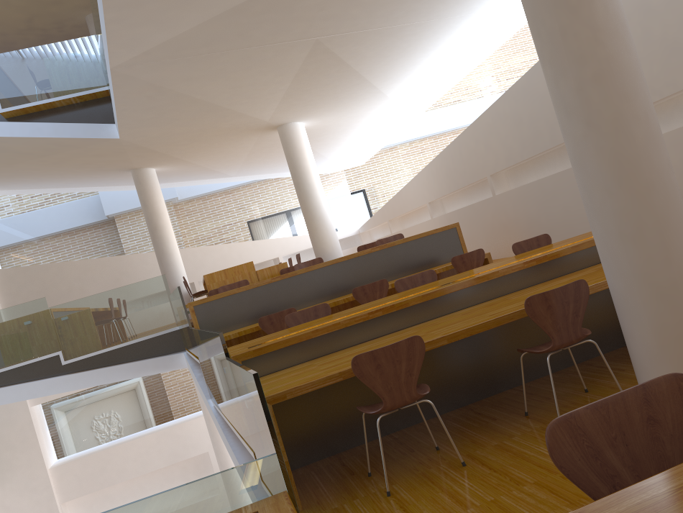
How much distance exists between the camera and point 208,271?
1361 centimetres

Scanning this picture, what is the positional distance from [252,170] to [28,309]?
587 cm

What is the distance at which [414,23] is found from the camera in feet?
21.7

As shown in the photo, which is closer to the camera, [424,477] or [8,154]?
[424,477]

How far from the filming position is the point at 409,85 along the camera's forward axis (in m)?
8.98

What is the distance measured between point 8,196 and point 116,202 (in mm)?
2122

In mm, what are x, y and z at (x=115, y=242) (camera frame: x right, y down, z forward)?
(-4783, -304, 13478)

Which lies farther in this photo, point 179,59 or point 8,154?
point 8,154

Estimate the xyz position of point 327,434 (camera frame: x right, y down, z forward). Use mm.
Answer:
(-88, 1114, 4003)

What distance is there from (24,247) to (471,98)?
9.75 metres

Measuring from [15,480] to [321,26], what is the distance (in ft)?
35.9

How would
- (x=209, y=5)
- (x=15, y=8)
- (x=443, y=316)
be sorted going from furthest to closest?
(x=15, y=8) → (x=209, y=5) → (x=443, y=316)

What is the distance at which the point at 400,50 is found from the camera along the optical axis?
7.37 m

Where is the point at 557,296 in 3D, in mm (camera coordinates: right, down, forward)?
(1131, 207, 3341)

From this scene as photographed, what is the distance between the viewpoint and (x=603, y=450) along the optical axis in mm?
1380

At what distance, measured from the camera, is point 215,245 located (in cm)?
1368

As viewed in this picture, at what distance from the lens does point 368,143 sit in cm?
1241

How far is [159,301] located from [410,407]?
579 cm

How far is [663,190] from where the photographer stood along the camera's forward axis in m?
2.93

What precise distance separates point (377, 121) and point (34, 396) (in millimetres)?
6738

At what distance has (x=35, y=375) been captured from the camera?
8883mm

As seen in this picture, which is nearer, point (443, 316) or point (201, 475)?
point (443, 316)

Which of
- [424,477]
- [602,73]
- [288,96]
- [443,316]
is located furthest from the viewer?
[288,96]
